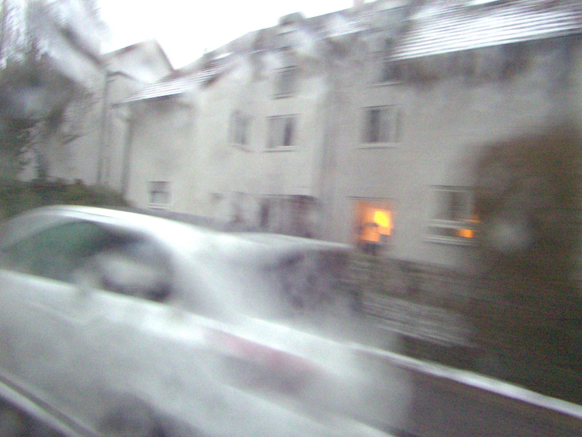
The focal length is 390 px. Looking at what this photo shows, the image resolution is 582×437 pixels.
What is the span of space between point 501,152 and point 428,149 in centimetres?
318

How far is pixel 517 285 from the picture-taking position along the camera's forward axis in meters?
5.03

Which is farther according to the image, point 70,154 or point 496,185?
point 70,154

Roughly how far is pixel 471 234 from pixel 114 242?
452 centimetres

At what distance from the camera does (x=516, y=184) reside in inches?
177

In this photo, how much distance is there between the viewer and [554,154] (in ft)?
14.9

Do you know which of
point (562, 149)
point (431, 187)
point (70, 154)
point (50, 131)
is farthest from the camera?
point (70, 154)

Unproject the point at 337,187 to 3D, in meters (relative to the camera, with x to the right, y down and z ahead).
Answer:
(1.50, -0.96, 12.81)

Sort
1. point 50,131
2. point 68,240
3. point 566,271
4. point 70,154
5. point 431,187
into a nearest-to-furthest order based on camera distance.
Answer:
point 68,240
point 566,271
point 431,187
point 50,131
point 70,154

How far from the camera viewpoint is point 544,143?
14.0 ft

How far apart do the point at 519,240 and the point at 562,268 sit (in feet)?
1.89

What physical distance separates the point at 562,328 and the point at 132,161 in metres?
12.7

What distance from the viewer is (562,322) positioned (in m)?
3.95

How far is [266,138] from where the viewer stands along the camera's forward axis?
1430cm

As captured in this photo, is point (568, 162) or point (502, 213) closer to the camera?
point (568, 162)

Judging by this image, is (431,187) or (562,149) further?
(431,187)

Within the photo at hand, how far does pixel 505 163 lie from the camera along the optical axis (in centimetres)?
490

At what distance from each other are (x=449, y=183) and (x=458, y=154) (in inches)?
22.9

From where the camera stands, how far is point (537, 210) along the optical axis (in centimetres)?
445

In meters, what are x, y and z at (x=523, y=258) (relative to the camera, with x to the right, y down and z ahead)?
(2.85, 0.48, 4.96)

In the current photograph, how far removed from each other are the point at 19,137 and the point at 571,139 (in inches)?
651

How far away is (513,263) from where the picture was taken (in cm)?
538

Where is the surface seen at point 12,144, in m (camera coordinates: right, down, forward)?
(-10.69, -2.74, 14.19)
